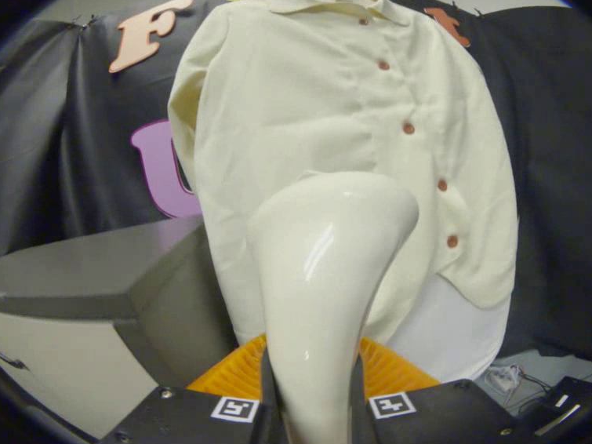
The camera sees the spot at 160,391 at a depth of 6.0 centimetres.
The spot at 425,227 sits 25.8 centimetres from the camera.
From where the picture was taken, the spot at 461,211 is about 26.7 centimetres away.
Looking through the camera, the spot at 316,378 is about 8.9 centimetres away.
Of the spot at 259,390 and the spot at 216,130, the camera is closer to the spot at 259,390.
A straight line from the spot at 347,56 to the spot at 160,391 would be 35.9 centimetres long.
